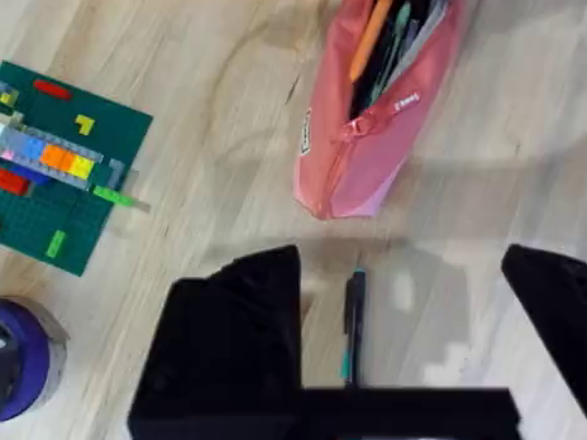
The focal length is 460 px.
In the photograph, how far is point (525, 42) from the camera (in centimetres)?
42.9

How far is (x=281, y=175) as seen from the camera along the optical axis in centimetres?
42.2

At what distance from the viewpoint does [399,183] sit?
1.363 ft

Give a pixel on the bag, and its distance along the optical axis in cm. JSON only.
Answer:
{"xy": [371, 133], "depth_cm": 32.4}

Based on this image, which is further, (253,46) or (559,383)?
(253,46)

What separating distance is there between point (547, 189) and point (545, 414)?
192mm

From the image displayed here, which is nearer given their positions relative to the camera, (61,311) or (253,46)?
(61,311)

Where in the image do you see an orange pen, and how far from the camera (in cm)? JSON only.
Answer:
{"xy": [368, 34], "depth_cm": 33.3}

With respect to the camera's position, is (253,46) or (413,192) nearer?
(413,192)

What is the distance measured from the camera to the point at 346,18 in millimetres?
355

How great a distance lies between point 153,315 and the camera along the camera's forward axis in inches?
16.10

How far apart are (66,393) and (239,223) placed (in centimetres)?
21.2

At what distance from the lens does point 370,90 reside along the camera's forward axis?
38.6 cm

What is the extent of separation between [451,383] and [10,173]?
0.42m

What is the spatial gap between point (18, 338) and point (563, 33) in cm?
54.0

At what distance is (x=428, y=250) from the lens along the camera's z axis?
405 millimetres

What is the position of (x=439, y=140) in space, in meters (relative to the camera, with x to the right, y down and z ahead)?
(0.133, -0.072, 0.419)

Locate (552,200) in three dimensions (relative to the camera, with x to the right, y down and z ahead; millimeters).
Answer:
(229, -17, 406)

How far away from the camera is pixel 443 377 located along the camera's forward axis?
1.277ft
